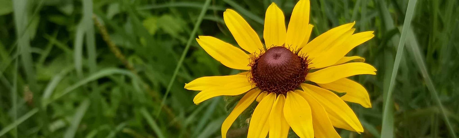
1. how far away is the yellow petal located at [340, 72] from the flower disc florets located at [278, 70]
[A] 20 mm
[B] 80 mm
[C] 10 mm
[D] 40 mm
[A] 20 mm
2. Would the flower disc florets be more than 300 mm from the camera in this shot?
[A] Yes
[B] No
[B] No
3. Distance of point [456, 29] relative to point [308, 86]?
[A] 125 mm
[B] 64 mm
[B] 64 mm
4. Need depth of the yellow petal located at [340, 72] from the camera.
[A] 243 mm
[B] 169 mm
[B] 169 mm
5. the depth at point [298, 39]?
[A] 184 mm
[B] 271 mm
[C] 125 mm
[A] 184 mm
